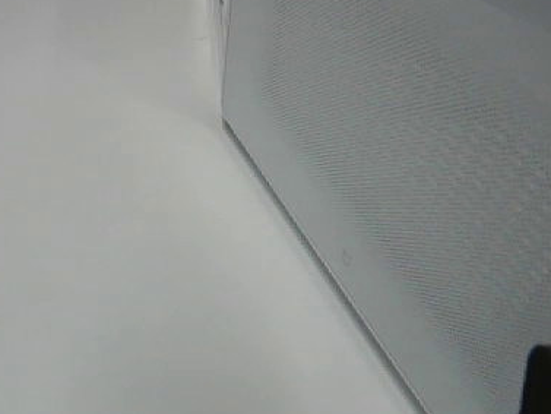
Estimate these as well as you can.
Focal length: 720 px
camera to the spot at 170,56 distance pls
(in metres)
The distance from the camera to the spot at 170,56 is 0.591 metres.
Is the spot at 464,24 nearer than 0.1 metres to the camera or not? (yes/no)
no
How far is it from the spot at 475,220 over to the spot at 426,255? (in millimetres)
The distance separating the spot at 475,220 and the spot at 426,255 is roughly 46 millimetres.
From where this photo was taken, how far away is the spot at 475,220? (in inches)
The depth of the spot at 475,220 is 12.0 inches.
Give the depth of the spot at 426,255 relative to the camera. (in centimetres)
The spot at 426,255 has a depth from the camera of 34.5 centimetres.
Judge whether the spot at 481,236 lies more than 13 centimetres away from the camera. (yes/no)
yes
